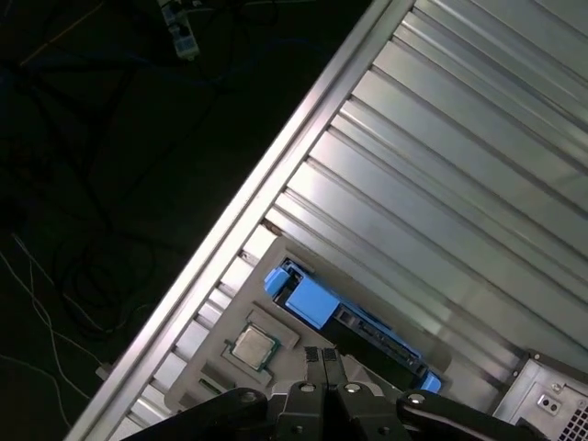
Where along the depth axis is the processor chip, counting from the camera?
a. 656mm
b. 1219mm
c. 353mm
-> c.
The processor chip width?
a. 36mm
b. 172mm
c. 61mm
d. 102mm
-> a.
